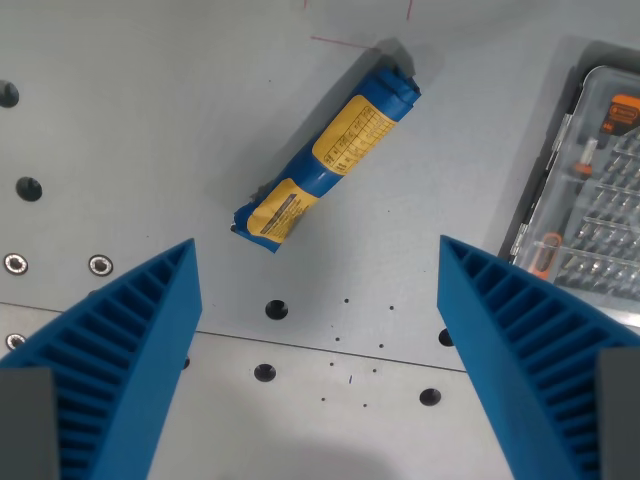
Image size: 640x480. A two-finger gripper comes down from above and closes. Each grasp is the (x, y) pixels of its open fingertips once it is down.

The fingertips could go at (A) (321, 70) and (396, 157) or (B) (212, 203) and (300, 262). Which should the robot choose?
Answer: A

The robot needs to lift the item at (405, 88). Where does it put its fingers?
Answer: [[292, 131], [353, 181]]

